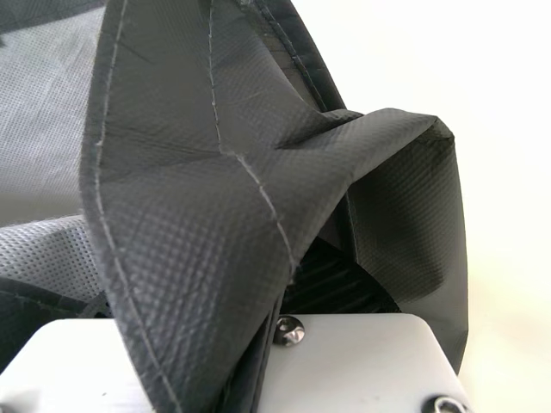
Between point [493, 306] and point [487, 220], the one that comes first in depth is point [493, 306].
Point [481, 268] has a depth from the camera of 0.355 m.
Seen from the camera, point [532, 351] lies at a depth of 0.300 m.
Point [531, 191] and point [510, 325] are 0.138 m apart.
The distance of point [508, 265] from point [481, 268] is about 0.026 m.
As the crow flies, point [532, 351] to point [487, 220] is 0.141 m.
